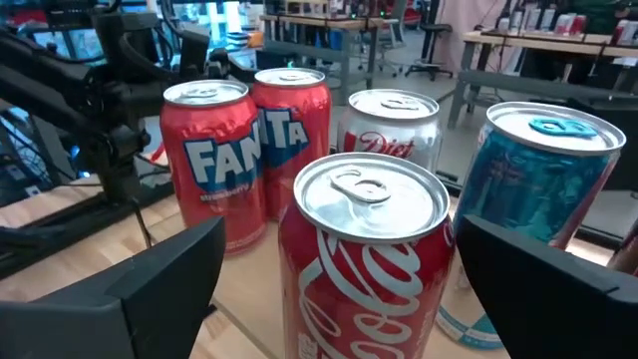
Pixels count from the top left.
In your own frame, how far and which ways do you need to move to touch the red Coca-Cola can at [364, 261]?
right by 0.1 inches, then down by 0.1 inches, then back by 0.5 inches

